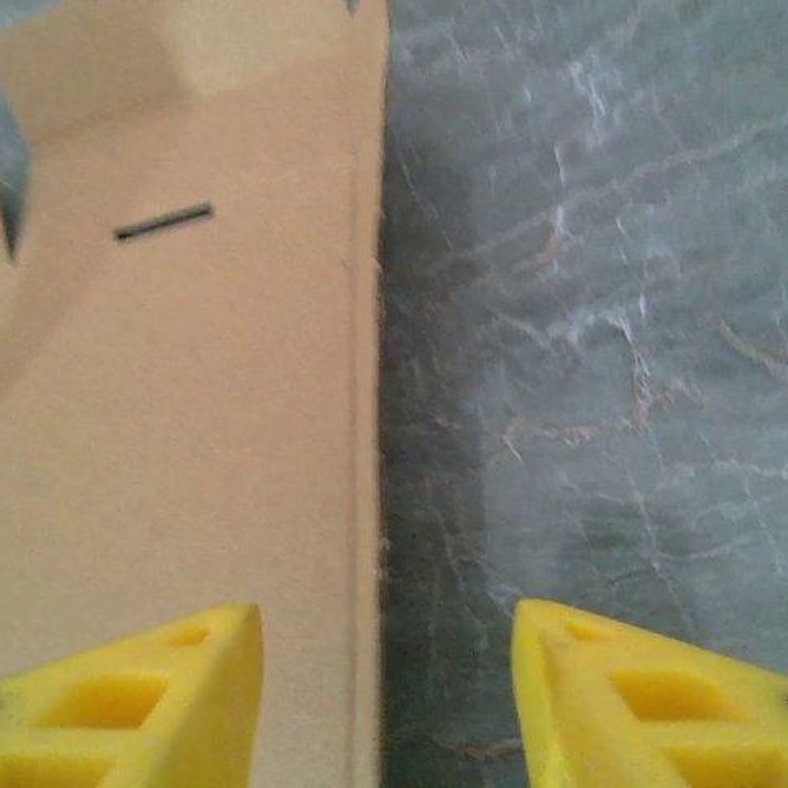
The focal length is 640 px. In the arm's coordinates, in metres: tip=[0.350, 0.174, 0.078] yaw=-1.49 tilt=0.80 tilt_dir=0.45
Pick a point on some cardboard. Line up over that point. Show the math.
Cardboard: pixel (117, 435)
Spot straight below the gripper: (479, 608)
Offset right in the picture ≈ -0.108 m
Offset up in the picture ≈ 0.048 m
Picture right, in the arm's axes = (cos(yaw), sin(yaw)) = (cos(-1.49), sin(-1.49)) = (0.081, -0.997)
Picture up, in the arm's axes = (-sin(yaw), cos(yaw)) = (0.997, 0.081)
Move = offset right · picture right + offset up · picture up = -0.108 · (0.081, -0.997) + 0.048 · (0.997, 0.081) = (0.039, 0.112) m
Target = tip + move = (0.350, 0.174) + (0.039, 0.112) = (0.389, 0.286) m
Length of the move = √(0.039² + 0.112²) = 0.119 m
Lined up already (within 0.02 m)? 0.119 ≥ 0.02, so no
